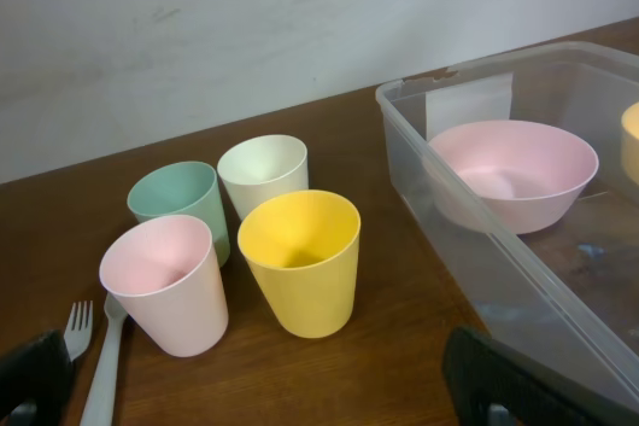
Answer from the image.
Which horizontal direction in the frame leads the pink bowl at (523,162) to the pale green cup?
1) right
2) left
2
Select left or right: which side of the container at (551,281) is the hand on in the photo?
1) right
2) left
2
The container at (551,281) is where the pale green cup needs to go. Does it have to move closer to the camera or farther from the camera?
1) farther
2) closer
2
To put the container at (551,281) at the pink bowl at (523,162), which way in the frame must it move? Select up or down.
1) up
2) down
1
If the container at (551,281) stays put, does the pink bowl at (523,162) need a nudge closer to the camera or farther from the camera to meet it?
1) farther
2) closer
2
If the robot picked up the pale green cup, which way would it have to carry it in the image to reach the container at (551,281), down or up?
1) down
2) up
1
